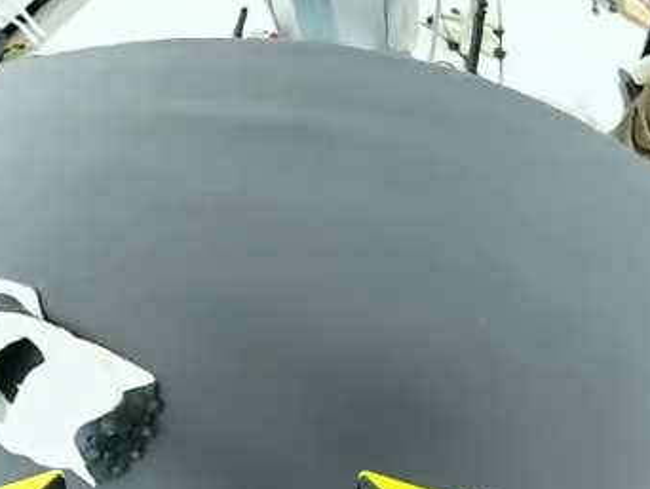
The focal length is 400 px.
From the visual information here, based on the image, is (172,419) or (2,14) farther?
(2,14)

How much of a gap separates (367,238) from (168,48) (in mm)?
367

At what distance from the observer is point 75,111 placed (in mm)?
410

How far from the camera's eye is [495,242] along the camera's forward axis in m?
0.29

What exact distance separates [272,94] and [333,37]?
1.348ft

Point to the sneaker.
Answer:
(19, 385)

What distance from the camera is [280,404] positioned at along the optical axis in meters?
0.24

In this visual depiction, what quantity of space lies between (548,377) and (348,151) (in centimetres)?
23.5

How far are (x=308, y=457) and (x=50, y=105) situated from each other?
52.4 cm

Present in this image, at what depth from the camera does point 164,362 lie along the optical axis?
256 millimetres

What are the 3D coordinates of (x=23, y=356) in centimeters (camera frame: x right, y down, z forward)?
(-19.3, 6.7, 19.9)

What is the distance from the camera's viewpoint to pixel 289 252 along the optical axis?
295mm

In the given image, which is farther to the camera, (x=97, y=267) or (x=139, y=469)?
(x=97, y=267)

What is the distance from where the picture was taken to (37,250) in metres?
0.31

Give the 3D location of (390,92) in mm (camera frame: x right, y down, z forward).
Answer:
(72, -151, 378)

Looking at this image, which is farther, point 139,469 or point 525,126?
point 525,126

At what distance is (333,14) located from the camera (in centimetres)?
65.8

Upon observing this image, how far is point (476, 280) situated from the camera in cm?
28.0
